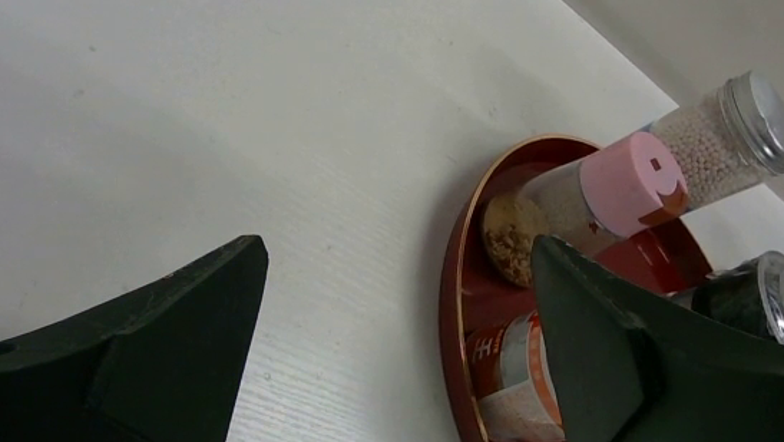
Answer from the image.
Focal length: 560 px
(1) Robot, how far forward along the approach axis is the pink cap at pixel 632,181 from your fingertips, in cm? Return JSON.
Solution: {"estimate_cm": 9}
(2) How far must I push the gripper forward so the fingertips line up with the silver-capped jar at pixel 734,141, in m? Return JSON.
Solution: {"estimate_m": 0.12}
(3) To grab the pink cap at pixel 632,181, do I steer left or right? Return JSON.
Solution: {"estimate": "right"}
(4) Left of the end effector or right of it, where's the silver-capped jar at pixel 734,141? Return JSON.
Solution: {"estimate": "right"}
